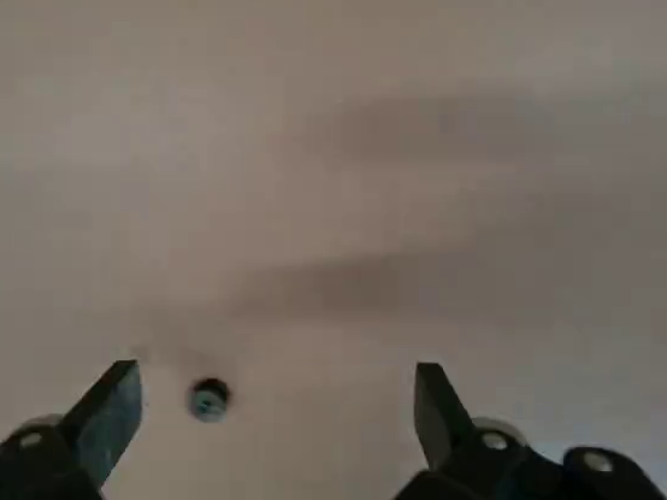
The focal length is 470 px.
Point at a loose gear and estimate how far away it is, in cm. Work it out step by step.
Position in the image: (206, 400)
Edges: (188, 400), (229, 400)
Size in pixels = 229 − 188 = 41 px
Physical size ≈ 2.2 cm
Depth = focal length × physical size ÷ size in pixels = 470 × 2.2 ÷ 41 = 25.2 cm
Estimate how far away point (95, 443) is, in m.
0.111
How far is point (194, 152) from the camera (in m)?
0.245
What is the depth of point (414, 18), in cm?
23.1
